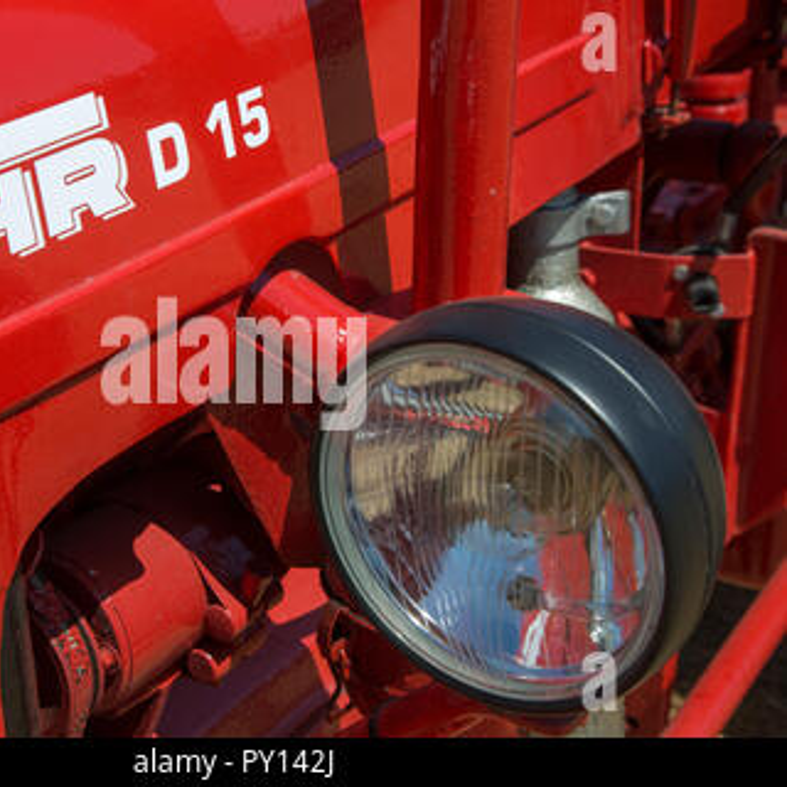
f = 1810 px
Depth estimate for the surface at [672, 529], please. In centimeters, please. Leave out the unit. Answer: 62.8
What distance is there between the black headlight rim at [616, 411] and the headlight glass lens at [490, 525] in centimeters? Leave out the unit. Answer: 8.3
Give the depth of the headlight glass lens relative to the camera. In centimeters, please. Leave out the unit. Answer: 68.8
